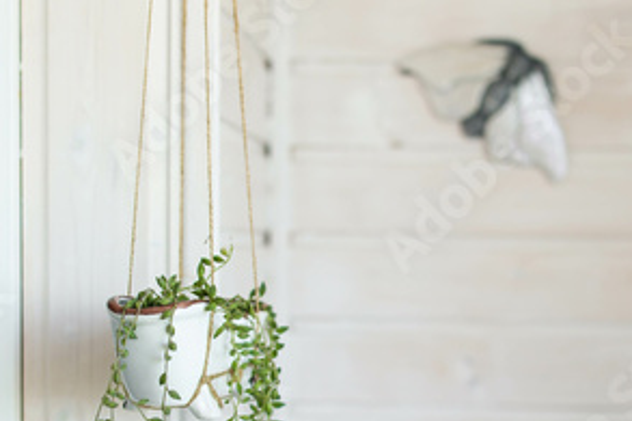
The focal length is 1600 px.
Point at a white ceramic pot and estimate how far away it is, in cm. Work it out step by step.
Position in the image: (180, 359)
Endpoints: (111, 299), (221, 411)
Apparent span = sqrt((221 - 111)^2 + (411 - 299)^2) = 157 px
Actual span: about 12.2 cm
Distance from the camera = focal length * actual span / apparent span = 1600 * 12.2 / 157 = 124.3 cm
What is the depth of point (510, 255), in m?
1.699
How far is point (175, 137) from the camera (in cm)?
137.3
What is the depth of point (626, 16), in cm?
167.6
